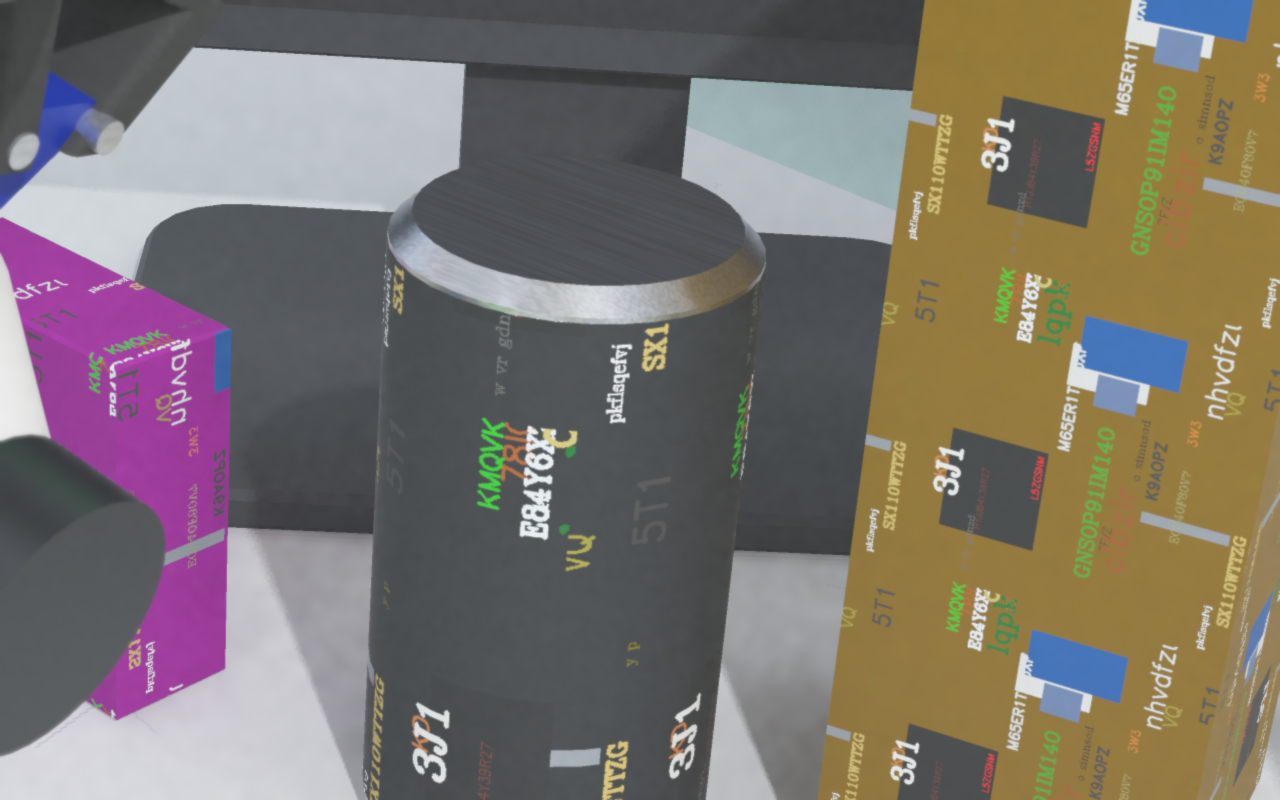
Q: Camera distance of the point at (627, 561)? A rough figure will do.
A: approximately 46 centimetres
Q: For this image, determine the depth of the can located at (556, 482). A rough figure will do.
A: approximately 45 centimetres
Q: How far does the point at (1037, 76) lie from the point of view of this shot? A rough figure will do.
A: approximately 43 centimetres
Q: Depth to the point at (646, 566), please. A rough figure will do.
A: approximately 46 centimetres
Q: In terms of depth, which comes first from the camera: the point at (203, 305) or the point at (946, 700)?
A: the point at (946, 700)
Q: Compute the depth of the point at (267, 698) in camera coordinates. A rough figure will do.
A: approximately 55 centimetres
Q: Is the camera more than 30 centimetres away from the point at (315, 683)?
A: yep
